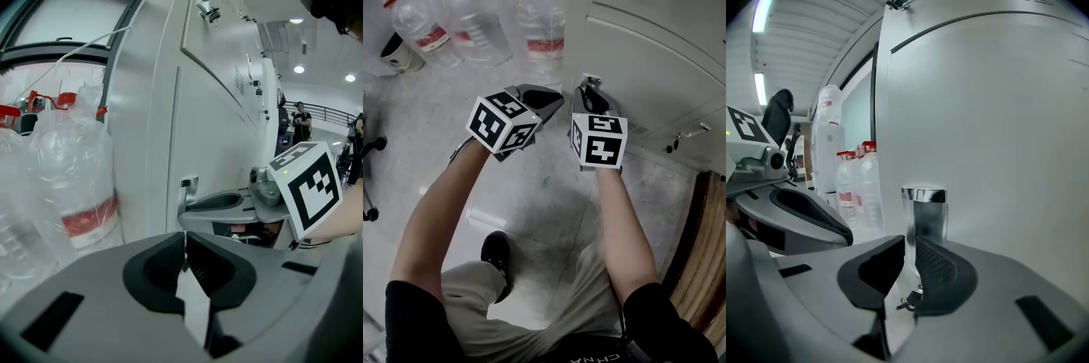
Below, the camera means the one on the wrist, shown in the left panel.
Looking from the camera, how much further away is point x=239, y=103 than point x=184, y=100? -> 10.9 cm.
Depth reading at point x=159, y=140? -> 11.8 cm.
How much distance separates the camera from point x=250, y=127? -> 33.5 cm.
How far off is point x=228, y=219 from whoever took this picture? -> 10.2 cm.
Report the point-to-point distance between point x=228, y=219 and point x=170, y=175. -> 8.8 cm.
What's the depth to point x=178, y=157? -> 14.3 cm.
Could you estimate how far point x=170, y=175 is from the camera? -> 14.1 cm.
